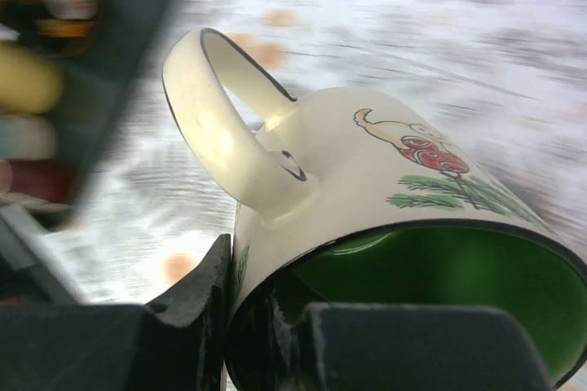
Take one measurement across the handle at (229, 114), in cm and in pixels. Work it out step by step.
Real size ≈ 5.4 cm
Edges: (169, 54), (310, 195)
Apparent size = √((310 - 169)² + (195 - 54)²) = 199 px
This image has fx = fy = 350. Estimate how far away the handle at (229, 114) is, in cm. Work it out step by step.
Depth = focal length × real size / apparent size = 350 × 5.4 / 199 = 9.5 cm
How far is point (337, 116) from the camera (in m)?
0.13
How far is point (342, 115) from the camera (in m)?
0.13
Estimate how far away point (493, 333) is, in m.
0.03
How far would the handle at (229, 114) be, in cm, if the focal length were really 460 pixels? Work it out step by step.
Depth = focal length × real size / apparent size = 460 × 5.4 / 199 = 12.5 cm
